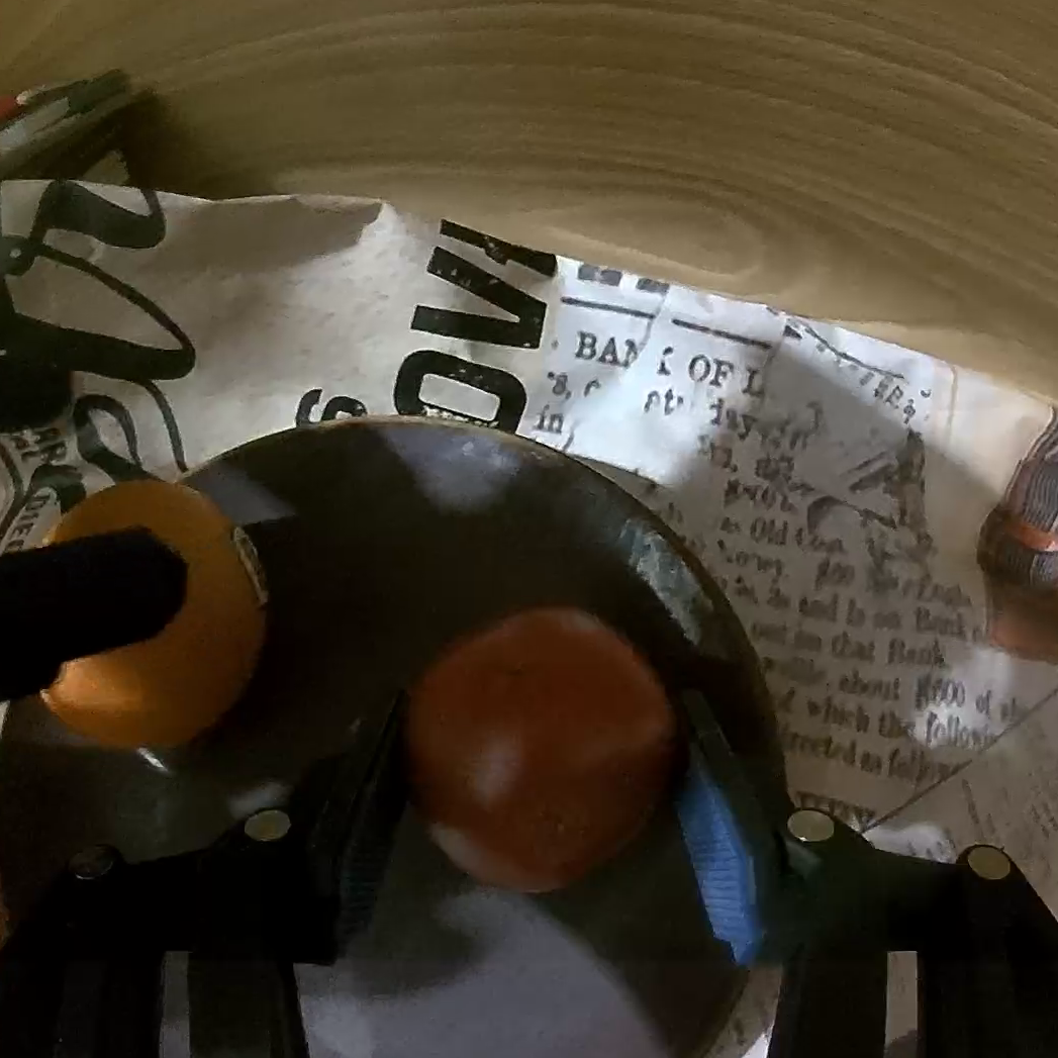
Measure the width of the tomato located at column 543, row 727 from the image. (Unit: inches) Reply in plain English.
The true width of the tomato located at column 543, row 727 is 1.8 in.
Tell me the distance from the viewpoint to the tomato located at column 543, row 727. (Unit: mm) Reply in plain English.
Seen from the camera, the tomato located at column 543, row 727 lies at a depth of 94 mm.
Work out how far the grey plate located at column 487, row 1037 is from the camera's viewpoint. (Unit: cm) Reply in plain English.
In this image, the depth of the grey plate located at column 487, row 1037 is roughly 9.8 cm.
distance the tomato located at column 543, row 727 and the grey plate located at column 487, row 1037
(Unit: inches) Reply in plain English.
In the real scene, the tomato located at column 543, row 727 and the grey plate located at column 487, row 1037 are separated by 2.8 in, point to point.
